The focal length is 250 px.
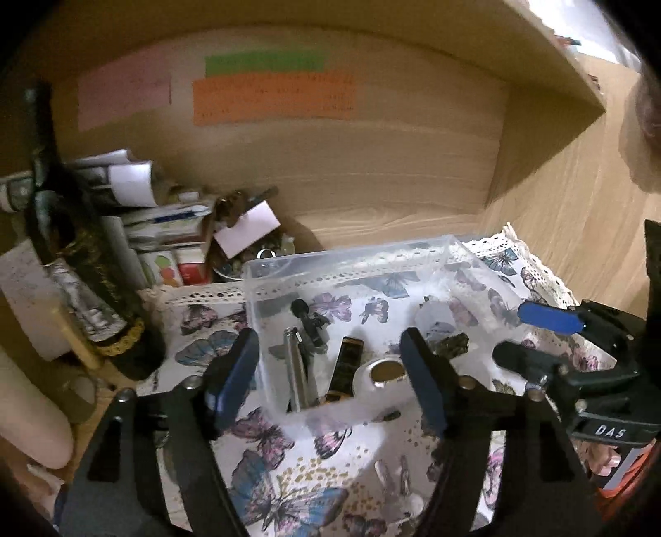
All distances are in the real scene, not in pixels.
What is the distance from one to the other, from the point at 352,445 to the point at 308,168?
32.2 cm

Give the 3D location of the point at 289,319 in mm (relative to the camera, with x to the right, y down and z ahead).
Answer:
(-45, 59, 278)

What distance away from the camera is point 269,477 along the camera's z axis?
140mm

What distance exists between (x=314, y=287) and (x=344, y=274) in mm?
47

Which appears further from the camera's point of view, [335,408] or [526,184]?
[526,184]

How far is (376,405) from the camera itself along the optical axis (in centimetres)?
16.0

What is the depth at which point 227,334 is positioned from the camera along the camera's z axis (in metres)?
0.24

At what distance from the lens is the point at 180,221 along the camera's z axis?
20.6 centimetres

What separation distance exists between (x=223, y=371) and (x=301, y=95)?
309 mm

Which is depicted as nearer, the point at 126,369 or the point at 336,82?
the point at 126,369

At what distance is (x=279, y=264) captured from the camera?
0.841 feet

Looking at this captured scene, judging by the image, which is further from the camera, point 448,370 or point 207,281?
point 207,281

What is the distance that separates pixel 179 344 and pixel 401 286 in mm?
283

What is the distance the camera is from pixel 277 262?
25.2 centimetres

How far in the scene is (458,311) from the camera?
0.972 ft

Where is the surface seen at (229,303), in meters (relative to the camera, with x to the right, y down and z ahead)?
(-0.112, 0.041, 0.265)

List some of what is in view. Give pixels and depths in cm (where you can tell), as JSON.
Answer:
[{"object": "butterfly-print cloth", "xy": [289, 487]}, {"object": "dark amber tube", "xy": [344, 369], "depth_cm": 21.6}, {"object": "pink note", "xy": [124, 93]}, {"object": "green strip", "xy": [264, 62], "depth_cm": 22.2}, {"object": "clear plastic box", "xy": [467, 255]}, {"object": "wooden back panel", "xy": [372, 165], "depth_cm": 34.9}]

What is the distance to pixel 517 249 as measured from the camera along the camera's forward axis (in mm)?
386
